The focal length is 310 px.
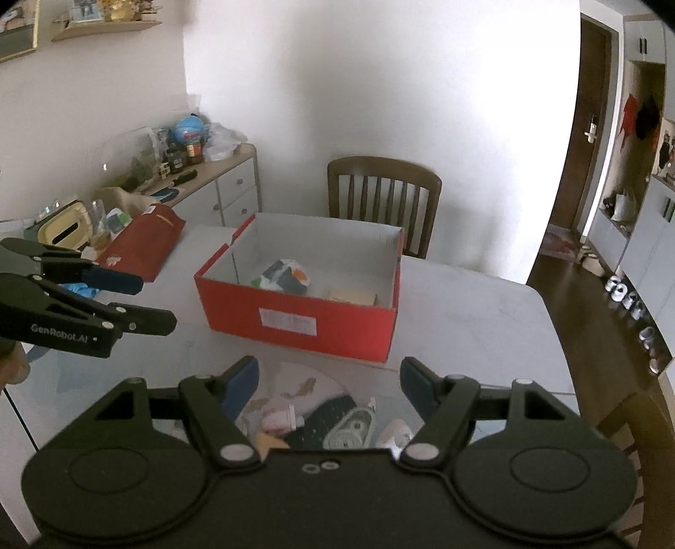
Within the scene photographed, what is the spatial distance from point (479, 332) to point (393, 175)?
0.837m

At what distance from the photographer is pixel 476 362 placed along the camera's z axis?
1.392ft

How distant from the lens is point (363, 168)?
3.792 ft

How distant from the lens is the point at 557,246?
2150mm

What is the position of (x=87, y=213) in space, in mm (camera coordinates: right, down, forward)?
(-642, -198, 633)

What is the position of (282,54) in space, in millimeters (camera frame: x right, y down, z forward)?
(-184, -909, 965)

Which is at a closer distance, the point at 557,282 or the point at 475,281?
the point at 475,281

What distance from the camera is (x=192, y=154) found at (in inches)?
44.25

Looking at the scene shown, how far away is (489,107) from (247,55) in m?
0.964

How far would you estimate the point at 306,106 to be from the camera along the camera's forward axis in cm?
108.8

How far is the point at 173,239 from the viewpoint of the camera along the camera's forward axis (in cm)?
67.9

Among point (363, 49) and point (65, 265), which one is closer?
point (65, 265)

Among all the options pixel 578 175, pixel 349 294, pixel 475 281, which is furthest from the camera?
pixel 578 175

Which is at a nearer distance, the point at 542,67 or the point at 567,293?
the point at 542,67

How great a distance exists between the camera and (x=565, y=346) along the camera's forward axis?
1395 millimetres

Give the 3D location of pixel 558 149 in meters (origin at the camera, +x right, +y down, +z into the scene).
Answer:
(0.875, -0.530, 0.879)

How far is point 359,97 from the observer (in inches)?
40.03

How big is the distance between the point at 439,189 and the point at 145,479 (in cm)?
116.2

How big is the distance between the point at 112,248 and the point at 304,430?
600 millimetres

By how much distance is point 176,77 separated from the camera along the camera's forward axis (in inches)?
40.70

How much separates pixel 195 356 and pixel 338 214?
984 mm

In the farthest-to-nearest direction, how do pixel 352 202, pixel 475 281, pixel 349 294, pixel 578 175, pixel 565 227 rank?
1. pixel 565 227
2. pixel 578 175
3. pixel 352 202
4. pixel 475 281
5. pixel 349 294

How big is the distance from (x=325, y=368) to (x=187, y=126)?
1204mm
